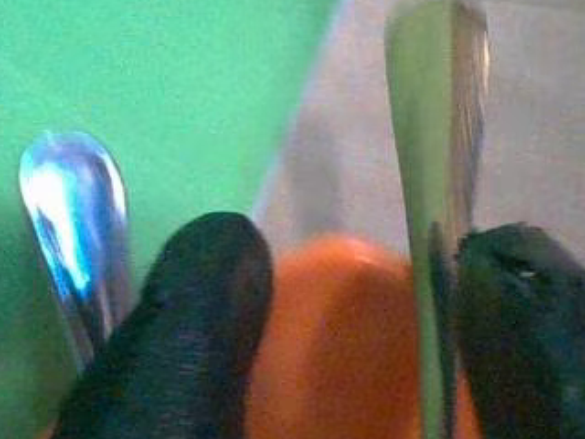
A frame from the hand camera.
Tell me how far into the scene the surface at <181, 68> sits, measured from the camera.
The surface at <181, 68> sits about 21.7cm away.
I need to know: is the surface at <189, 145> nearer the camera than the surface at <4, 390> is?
no
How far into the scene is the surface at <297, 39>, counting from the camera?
Depth: 25.7cm.
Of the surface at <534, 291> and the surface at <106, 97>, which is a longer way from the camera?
Probably the surface at <106, 97>.
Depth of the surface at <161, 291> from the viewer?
Maybe 7.9cm.
